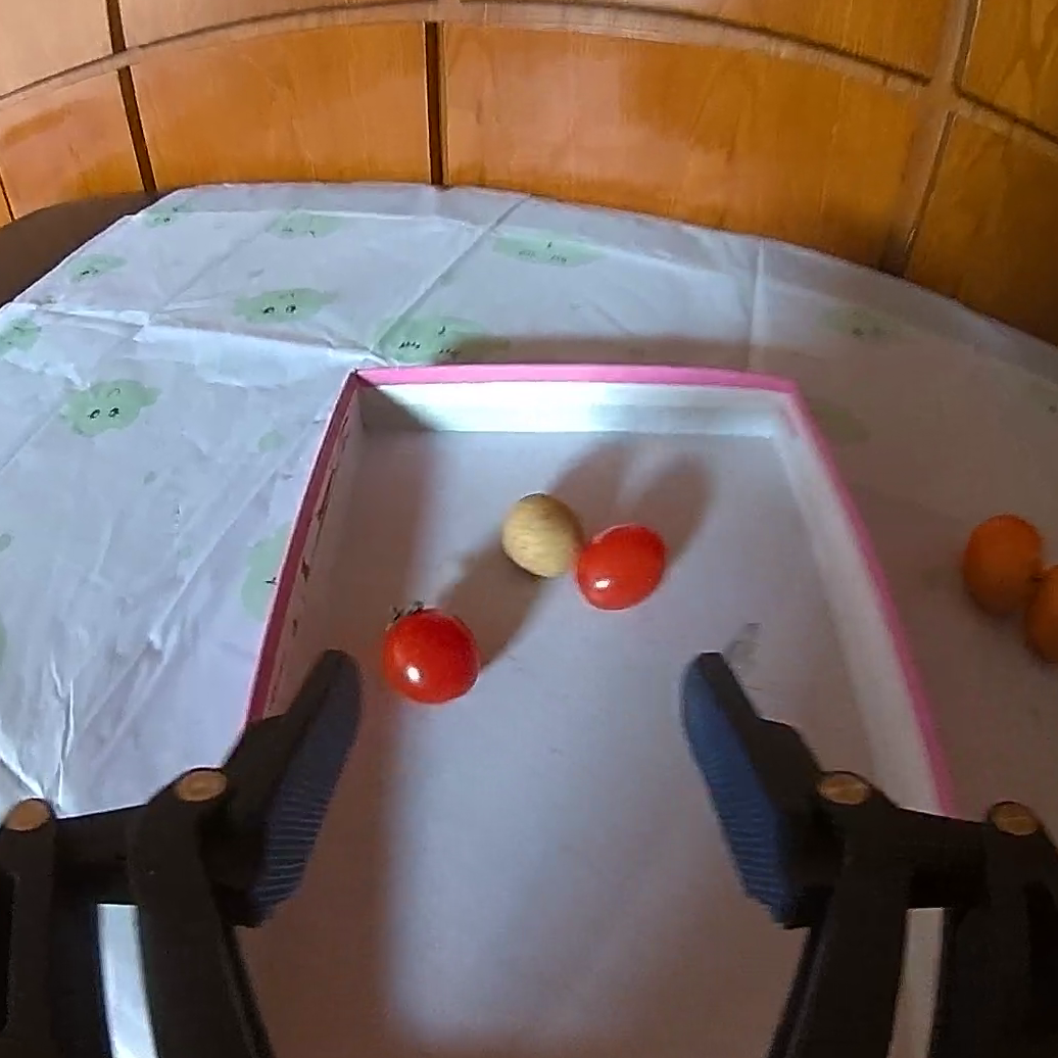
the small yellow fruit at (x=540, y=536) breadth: 3 cm
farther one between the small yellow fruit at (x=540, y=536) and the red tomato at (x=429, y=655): The small yellow fruit
